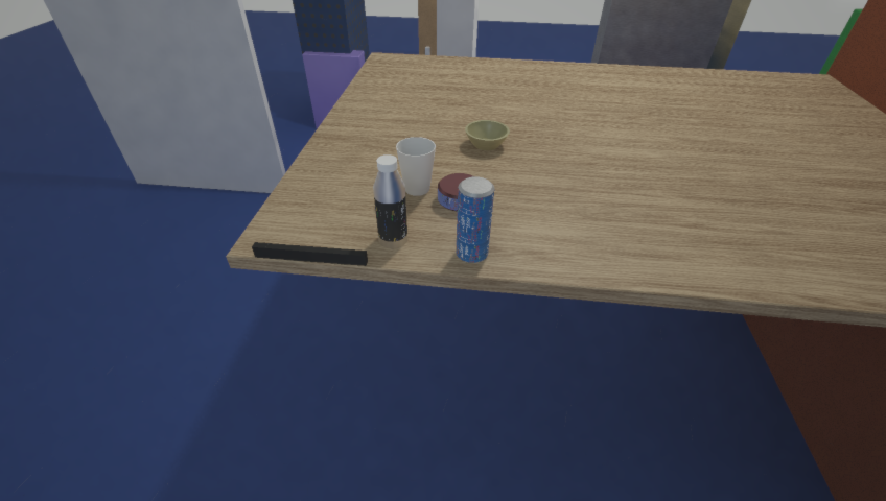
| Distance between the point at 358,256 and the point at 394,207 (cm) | 9.5 |
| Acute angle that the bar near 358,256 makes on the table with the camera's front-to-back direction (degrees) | 85 |
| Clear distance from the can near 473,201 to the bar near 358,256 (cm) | 14.3 |
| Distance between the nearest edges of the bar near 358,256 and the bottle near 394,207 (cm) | 4.1 |
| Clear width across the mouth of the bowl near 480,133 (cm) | 8.9 |
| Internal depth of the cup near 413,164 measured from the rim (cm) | 8.5 |
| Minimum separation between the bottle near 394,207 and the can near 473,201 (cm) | 8.6 |
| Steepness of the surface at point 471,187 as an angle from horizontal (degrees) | 1 |
